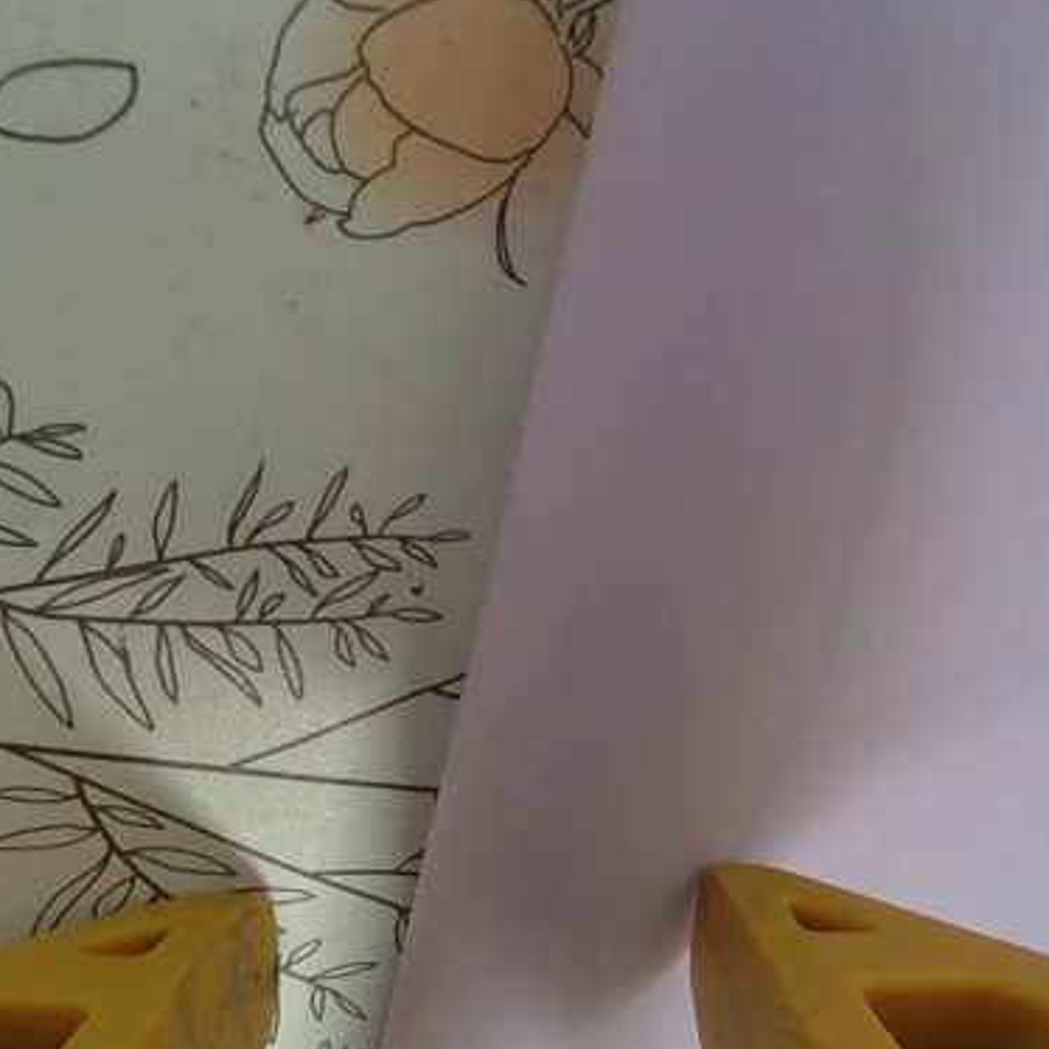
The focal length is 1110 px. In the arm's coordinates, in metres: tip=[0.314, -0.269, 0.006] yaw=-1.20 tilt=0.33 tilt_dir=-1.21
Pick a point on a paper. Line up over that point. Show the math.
Paper: pixel (938, 461)
Going straight down, the gripper lands at: (464, 915)
Offset right in the picture ≈ 0.040 m
Offset up in the picture ≈ 0.037 m
Picture right, in the arm's axes = (cos(yaw), sin(yaw)) = (cos(-1.20), sin(-1.20)) = (0.362, -0.932)
Picture up, in the arm's axes = (-sin(yaw), cos(yaw)) = (0.932, 0.362)
Move = offset right × picture right + offset up × picture up = 0.040 × (0.362, -0.932) + 0.037 × (0.932, 0.362) = (0.049, -0.024) m
New position = tip + move = (0.314, -0.269) + (0.049, -0.024) = (0.363, -0.293) m
Length of the move = √(0.049² + (-0.024)²) = 0.055 m
Already lined up (within 0.02 m)? 0.055 ≥ 0.02, so no
